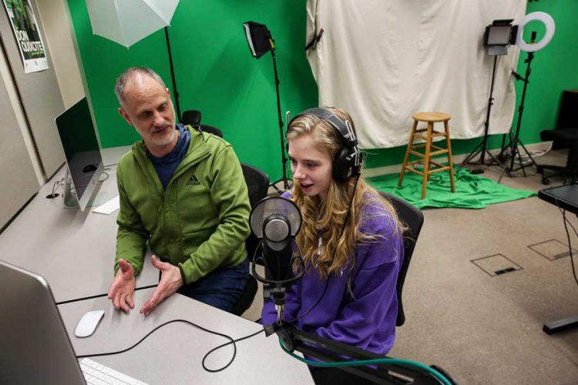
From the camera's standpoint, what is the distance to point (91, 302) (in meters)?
1.13

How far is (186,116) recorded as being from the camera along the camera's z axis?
2.82 metres

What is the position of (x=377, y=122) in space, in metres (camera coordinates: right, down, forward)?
(0.87, -0.69, 3.55)

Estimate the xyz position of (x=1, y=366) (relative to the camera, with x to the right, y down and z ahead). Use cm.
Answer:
(-43, 26, 54)

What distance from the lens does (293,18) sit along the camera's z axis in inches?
127

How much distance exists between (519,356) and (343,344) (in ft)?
5.60

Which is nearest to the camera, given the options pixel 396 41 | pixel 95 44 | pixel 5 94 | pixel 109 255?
pixel 109 255

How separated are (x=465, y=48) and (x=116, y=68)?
323 centimetres

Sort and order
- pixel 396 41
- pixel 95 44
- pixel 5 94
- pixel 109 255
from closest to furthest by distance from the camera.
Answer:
pixel 109 255 → pixel 5 94 → pixel 95 44 → pixel 396 41

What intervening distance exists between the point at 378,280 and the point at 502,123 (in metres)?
3.76

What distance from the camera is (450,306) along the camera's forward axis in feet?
6.80

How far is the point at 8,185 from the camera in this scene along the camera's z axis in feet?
5.58

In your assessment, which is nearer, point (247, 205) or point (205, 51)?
point (247, 205)

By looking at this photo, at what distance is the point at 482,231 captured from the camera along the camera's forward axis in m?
2.81

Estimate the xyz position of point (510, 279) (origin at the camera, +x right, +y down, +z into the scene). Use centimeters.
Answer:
(139, 54, 226)

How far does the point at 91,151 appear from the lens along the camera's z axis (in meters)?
1.94

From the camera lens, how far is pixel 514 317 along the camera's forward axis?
1962 mm

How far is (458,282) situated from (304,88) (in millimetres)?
2198

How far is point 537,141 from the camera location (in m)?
4.46

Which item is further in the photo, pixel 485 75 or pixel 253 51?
pixel 485 75

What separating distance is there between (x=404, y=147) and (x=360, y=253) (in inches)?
126

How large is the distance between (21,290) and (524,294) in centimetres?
244

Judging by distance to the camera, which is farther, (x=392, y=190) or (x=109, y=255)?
(x=392, y=190)
